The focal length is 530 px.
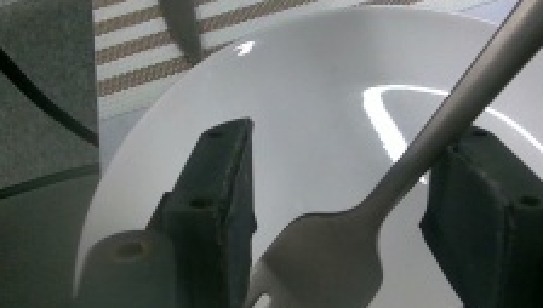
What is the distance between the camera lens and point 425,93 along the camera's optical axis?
0.694 feet

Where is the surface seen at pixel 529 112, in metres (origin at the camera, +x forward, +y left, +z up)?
(0.194, -0.098, 0.016)

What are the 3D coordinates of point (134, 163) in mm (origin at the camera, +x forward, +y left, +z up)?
(202, 51, -3)

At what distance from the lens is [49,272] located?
12.49 inches

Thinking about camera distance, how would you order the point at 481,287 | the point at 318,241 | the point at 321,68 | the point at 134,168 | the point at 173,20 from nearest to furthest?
1. the point at 481,287
2. the point at 318,241
3. the point at 134,168
4. the point at 321,68
5. the point at 173,20

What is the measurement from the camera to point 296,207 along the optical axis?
0.646 feet

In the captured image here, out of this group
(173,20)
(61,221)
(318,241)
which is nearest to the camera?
(318,241)

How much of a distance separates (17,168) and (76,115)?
162 mm

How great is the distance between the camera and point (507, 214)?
71 millimetres

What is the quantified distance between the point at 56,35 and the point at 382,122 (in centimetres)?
132.4

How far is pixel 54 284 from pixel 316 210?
191mm

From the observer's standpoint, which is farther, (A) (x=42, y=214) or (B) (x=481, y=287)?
(A) (x=42, y=214)

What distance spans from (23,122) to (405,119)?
1.183 m

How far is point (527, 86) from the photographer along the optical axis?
0.197 meters

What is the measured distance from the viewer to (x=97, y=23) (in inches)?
11.32

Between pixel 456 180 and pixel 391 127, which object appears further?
pixel 391 127

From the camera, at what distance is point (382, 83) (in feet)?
0.716

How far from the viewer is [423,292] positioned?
0.555 ft

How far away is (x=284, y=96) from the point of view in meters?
0.222

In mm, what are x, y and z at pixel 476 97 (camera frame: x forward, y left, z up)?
(79, -31, 9)

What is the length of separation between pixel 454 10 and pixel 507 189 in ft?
0.659

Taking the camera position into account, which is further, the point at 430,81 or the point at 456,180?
the point at 430,81

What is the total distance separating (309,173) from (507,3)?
0.447ft
